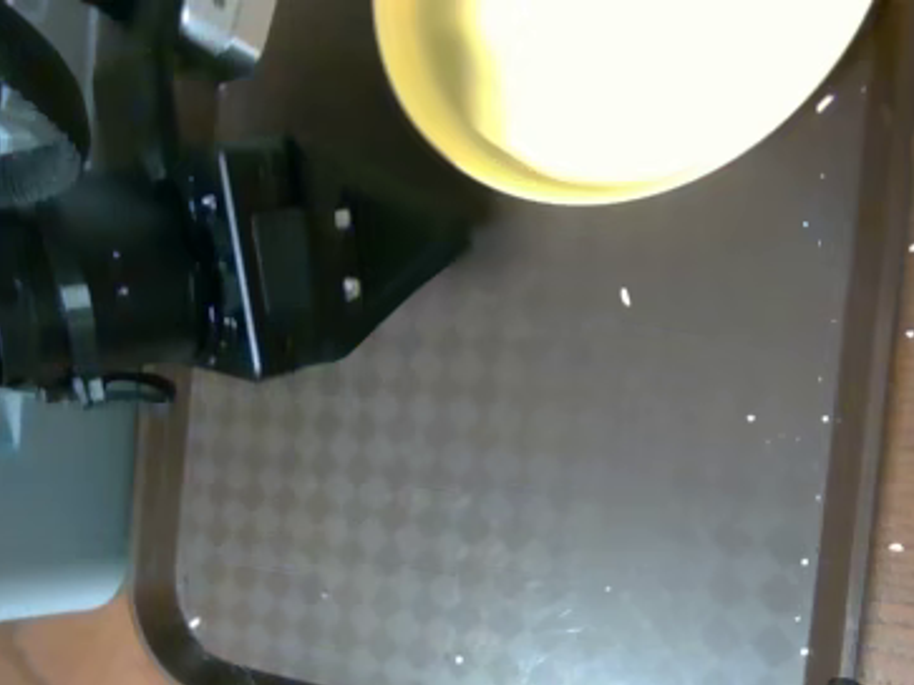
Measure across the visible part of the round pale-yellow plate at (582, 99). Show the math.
True span ≈ 14.7 cm
Edge pixels: (401, 101), (804, 101)
Apparent span = 804 - 401 = 403 px
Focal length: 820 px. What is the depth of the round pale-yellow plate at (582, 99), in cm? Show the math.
Distance = focal length * true span / apparent span = 820 * 14.7 / 403 = 29.9 cm
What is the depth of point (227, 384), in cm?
36.1
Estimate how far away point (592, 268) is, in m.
0.30
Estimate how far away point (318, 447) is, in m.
0.34
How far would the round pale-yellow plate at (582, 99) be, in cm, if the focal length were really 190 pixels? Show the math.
Distance = focal length * true span / apparent span = 190 * 14.7 / 403 = 6.9 cm
